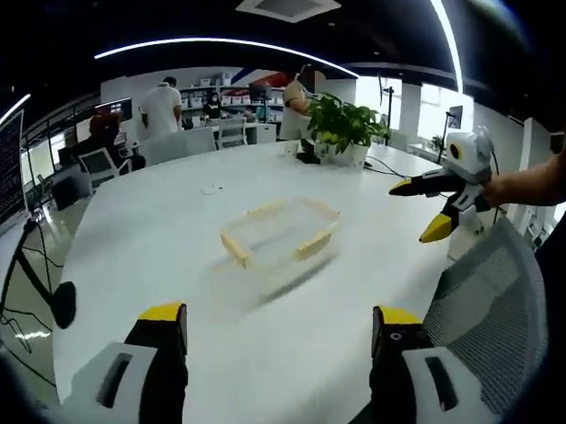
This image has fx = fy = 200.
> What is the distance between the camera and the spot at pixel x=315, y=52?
416.8 centimeters
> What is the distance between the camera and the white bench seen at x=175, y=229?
37.8 centimeters
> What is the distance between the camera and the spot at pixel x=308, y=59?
497.7 centimeters
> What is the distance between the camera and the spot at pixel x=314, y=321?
21.8 centimeters
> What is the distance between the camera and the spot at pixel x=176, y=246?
33.0 centimeters
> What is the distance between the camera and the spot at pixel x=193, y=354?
16.3 centimeters
